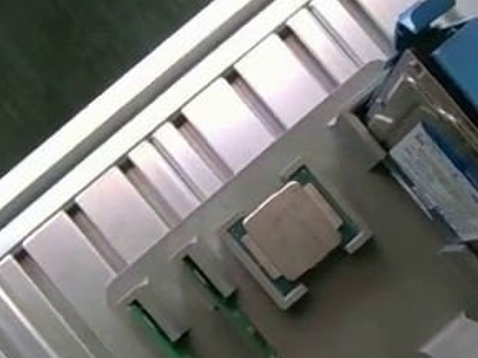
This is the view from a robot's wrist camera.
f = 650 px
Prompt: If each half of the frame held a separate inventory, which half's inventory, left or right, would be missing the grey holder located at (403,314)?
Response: left

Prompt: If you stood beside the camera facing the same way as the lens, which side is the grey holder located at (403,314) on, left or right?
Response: right

